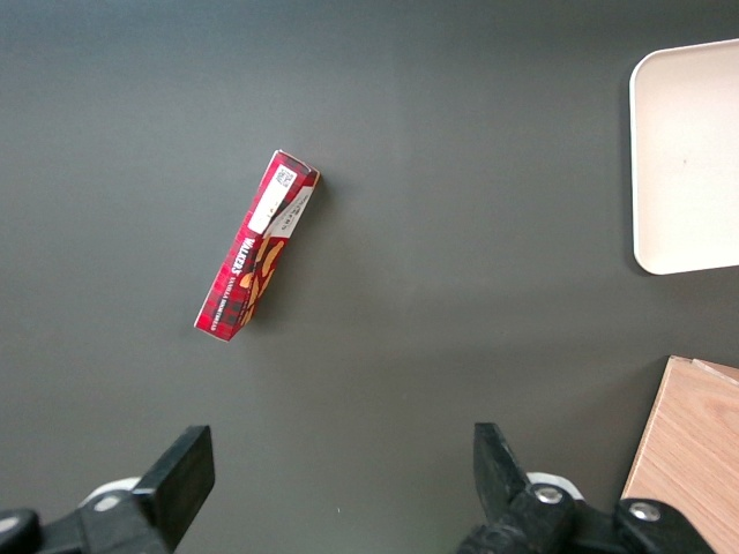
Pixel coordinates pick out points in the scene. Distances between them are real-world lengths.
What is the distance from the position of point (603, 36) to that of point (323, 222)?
400 millimetres

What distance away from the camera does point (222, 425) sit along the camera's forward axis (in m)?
0.611

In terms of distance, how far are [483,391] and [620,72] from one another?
433mm

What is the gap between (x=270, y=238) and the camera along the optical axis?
0.487 meters

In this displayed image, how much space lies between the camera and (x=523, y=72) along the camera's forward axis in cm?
53.5

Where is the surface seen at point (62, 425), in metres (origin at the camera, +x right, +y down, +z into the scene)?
(-0.423, 0.194, 0.608)

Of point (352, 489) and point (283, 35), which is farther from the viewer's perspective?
point (352, 489)

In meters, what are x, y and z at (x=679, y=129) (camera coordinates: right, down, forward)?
(0.376, -0.188, 0.545)

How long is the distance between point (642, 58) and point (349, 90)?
0.352m

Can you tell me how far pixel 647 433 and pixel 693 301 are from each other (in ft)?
0.610

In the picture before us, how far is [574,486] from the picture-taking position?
0.626 m

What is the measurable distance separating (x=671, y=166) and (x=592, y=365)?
0.270 meters

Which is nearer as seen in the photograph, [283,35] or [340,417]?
[283,35]

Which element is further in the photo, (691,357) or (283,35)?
(691,357)

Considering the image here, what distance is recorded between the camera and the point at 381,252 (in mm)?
574

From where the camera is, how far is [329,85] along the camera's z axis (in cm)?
53.7

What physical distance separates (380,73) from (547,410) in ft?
1.607

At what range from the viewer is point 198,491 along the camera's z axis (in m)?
0.127

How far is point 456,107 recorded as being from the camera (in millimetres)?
543

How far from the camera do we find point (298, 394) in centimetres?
60.6

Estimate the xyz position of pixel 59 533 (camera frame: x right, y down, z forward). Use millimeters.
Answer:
(-65, 52, 93)
